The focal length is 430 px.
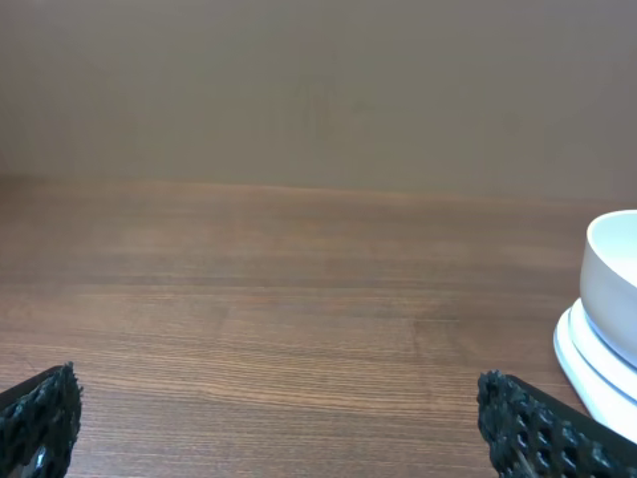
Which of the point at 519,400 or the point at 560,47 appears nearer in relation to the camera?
the point at 519,400

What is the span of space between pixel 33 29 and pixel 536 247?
2.191ft

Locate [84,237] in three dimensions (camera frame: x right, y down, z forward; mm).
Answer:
(-267, -2, 473)

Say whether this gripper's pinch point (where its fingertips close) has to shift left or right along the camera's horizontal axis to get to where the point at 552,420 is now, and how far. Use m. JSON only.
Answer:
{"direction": "right", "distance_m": 0.048}

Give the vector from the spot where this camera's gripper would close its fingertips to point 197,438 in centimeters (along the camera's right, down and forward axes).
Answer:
(-7.0, 9.3, 17.2)

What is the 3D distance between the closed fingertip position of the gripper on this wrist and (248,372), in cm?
23.7

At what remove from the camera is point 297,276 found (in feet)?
1.404

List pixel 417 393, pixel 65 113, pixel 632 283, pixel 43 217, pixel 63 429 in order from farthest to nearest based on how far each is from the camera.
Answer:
1. pixel 65 113
2. pixel 43 217
3. pixel 417 393
4. pixel 632 283
5. pixel 63 429

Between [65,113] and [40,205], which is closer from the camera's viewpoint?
[40,205]

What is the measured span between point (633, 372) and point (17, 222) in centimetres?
60.9

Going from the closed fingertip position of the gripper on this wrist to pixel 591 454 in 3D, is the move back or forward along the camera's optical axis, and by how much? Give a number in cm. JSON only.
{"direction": "back", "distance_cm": 2.6}

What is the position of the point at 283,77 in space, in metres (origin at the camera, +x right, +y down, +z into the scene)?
(-0.046, -0.205, 0.547)

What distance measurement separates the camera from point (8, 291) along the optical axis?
14.99 inches

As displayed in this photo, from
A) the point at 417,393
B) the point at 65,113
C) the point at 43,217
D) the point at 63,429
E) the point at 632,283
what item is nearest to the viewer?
the point at 63,429

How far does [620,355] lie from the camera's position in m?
0.290

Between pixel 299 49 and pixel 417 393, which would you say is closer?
pixel 417 393

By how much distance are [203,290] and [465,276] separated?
0.853 feet

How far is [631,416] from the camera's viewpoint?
0.278m

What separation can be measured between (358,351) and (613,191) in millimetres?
493

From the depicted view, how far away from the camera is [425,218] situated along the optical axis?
0.555 metres

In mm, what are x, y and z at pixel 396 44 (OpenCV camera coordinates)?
(93, -234, 525)

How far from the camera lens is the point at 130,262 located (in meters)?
0.433

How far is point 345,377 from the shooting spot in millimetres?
319

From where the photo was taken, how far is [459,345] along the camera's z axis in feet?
1.171

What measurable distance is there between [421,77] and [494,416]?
51.4 cm

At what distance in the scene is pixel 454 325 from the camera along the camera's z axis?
0.378m

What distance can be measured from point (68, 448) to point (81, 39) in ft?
1.914
